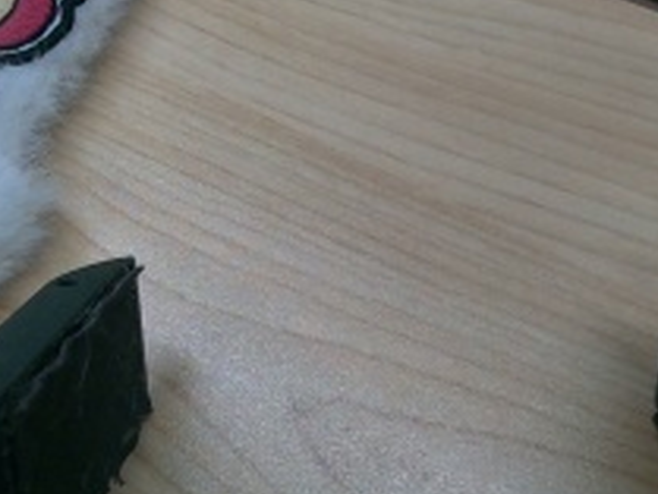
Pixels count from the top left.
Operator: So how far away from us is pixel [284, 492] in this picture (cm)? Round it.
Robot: 10 centimeters
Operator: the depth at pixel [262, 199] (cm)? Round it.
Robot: 12 centimeters
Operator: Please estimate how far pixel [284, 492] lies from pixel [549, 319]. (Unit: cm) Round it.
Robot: 5 centimeters
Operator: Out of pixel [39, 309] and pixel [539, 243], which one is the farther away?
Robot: pixel [539, 243]
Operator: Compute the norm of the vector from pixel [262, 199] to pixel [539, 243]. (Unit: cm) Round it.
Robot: 5 centimeters
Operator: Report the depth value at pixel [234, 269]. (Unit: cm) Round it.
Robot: 11 centimeters
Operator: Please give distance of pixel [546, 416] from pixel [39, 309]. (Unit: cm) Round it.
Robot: 7 centimeters
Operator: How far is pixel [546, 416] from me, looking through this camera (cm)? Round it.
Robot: 10 centimeters
